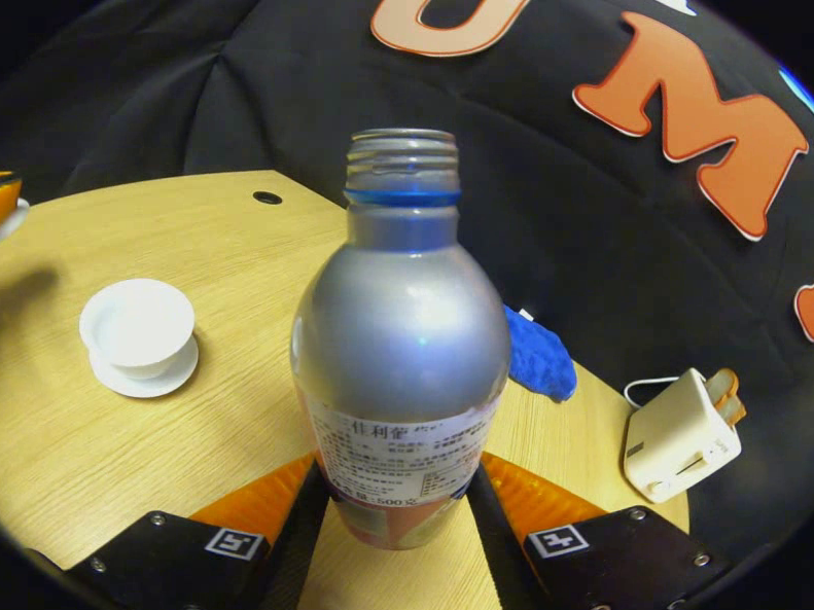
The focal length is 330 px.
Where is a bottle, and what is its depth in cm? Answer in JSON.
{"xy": [401, 328], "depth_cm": 7.2}
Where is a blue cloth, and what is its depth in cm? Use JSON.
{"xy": [542, 372], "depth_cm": 41.7}
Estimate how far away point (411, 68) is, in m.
0.395
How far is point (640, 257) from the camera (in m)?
0.384
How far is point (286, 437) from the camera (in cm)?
23.3
